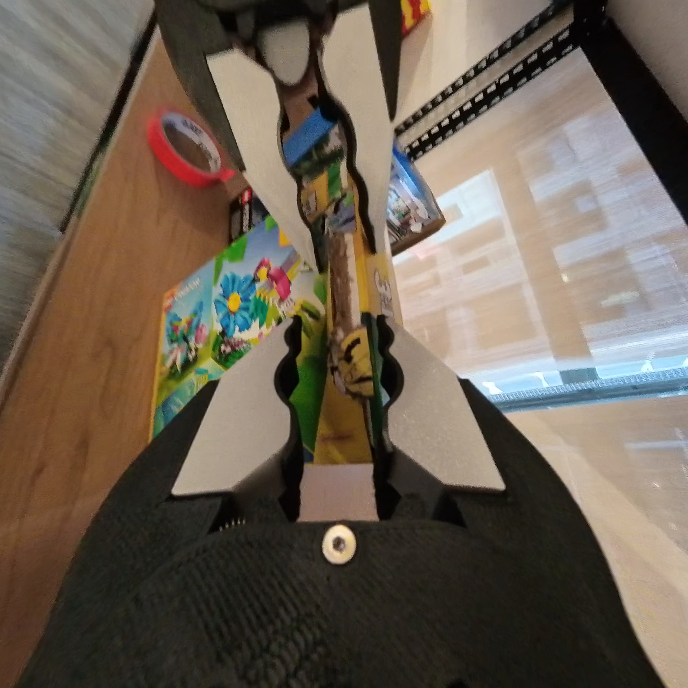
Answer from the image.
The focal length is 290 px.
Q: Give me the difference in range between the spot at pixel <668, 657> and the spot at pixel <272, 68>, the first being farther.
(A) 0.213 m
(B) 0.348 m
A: A
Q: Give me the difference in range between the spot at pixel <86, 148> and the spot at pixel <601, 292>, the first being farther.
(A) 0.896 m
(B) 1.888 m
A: A
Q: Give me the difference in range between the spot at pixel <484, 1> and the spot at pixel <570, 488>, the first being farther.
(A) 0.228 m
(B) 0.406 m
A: B
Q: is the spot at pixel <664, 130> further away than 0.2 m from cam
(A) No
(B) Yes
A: B
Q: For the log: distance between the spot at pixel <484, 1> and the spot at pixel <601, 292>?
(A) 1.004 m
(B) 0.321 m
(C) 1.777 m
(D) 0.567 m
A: A
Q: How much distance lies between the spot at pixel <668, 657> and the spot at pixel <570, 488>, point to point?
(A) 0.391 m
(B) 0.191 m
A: B
